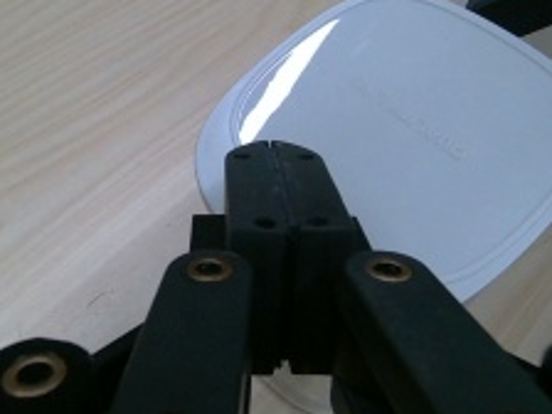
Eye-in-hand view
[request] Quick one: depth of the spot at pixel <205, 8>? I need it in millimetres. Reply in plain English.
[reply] The spot at pixel <205, 8> is at a depth of 331 millimetres.
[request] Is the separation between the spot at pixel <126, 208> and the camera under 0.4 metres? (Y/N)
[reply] Y
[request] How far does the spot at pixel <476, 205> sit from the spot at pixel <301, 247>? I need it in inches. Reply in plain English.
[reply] The segment joining the spot at pixel <301, 247> and the spot at pixel <476, 205> has a length of 1.7 inches.
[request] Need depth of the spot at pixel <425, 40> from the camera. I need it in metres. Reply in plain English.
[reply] From the lens, the spot at pixel <425, 40> is about 0.130 metres away.
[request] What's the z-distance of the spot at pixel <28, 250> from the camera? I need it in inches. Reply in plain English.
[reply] The distance from the camera to the spot at pixel <28, 250> is 8.8 inches.
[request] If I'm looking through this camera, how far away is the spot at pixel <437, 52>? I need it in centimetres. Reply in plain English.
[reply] From the viewpoint of this photo, the spot at pixel <437, 52> is 12.8 centimetres away.
